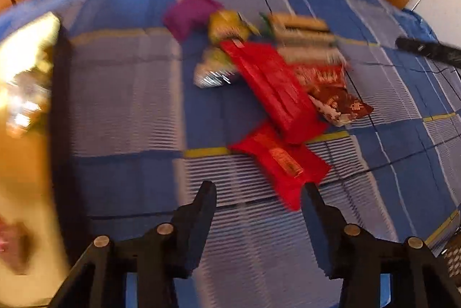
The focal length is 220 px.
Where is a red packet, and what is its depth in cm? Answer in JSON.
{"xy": [268, 75], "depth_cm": 20.5}
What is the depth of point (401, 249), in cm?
6.2
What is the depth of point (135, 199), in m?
0.146
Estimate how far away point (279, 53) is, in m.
0.227
